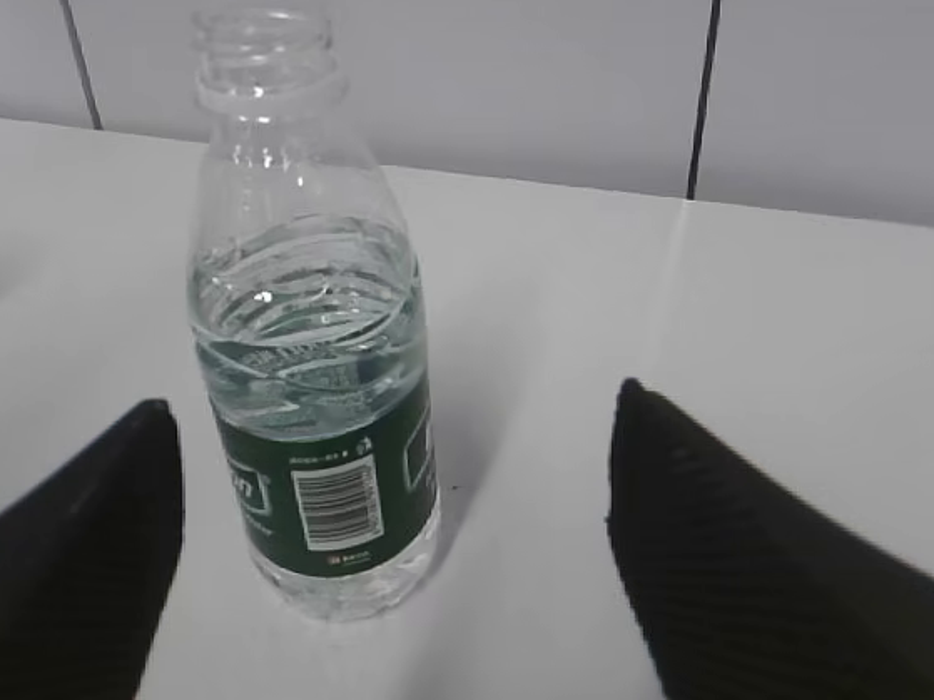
On a centred gripper, which side is a bumper pad against the bottle seen at <304, 283> least needed, right or left?
(a) left
(b) right
(b)

Suppose the left side of the image were blacked out. Would the bottle seen at <304, 283> be hidden?
(a) yes
(b) no
(a)

